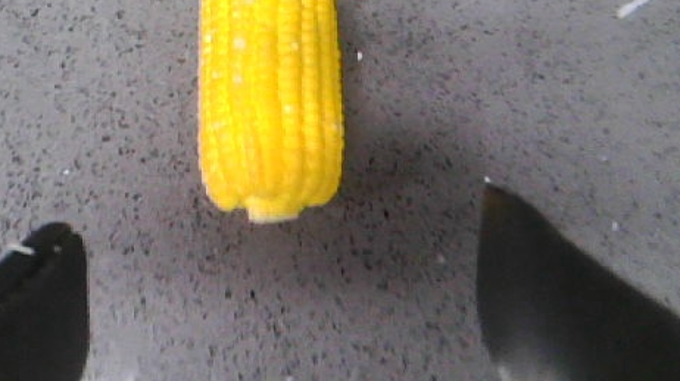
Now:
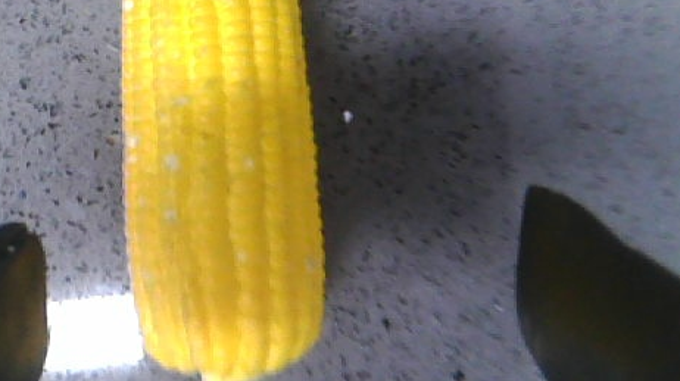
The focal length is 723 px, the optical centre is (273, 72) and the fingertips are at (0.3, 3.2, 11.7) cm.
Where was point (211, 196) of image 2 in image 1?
[267, 65]
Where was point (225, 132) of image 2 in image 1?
[278, 24]
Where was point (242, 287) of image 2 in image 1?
[286, 131]
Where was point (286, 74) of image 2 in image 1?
out of view
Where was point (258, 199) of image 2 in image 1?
[299, 71]
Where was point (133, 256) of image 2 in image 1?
[204, 118]
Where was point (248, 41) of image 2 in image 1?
out of view
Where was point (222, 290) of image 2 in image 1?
[273, 131]
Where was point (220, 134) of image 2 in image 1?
[274, 25]
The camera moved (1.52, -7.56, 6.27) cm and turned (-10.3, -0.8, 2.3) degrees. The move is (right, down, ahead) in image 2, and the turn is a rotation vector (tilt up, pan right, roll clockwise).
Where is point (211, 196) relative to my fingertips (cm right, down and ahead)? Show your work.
In image 1: (267, 65)
Lens distortion: small
Corrected for the turn = (267, 65) rotated by (10.3, 0.8, -2.3) degrees = (274, -67)
Disparity in y = -67 − 196 = -263 px
Pixels from centre = -67 − 72 = -139 px
Depth = (focal length × move down − pixels from centre × move ahead) / disparity = (723 × (-7.56) − (-139) × 6.27) / (-263) = (-5465.88 − (-871.53)) / (-263) = -4594.35 / (-263) = 17.5 cm
Right of the camera = (x − centre x) × depth / focal length = (211 − 273) × 17.5 / 723 = -1.5 cm
Down from the camera = (y − centre y) × depth / focal length = (196 − 72) × 17.5 / 723 = 3.0 cm
Offset = (right, down, depth) − fingertips = (-1.5, 3.0, 17.5) − (0.3, 3.2, 11.7) = (-1.8, -0.2, 5.8) cm
Between the fingers? no
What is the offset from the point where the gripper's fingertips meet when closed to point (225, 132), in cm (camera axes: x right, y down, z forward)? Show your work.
In image 1: (278, 24)
Lens distortion: small
Corrected for the turn = (278, 24) rotated by (10.3, 0.8, -2.3) degrees = (284, -110)
Disparity in y = -110 − 132 = -242 px
Pixels from centre = -110 − 72 = -182 px
Depth = (focal length × move down − pixels from centre × move ahead) / disparity = (723 × (-7.56) − (-182) × 6.27) / (-242) = (-5465.88 − (-1141.14)) / (-242) = -4324.74 / (-242) = 17.9 cm
Right of the camera = (x − centre x) × depth / focal length = (225 − 273) × 17.9 / 723 = -1.2 cm
Down from the camera = (y − centre y) × depth / focal length = (132 − 72) × 17.9 / 723 = 1.5 cm
Offset = (right, down, depth) − fingertips = (-1.2, 1.5, 17.9) − (0.3, 3.2, 11.7) = (-1.5, -1.7, 6.2) cm
Between the fingers? no
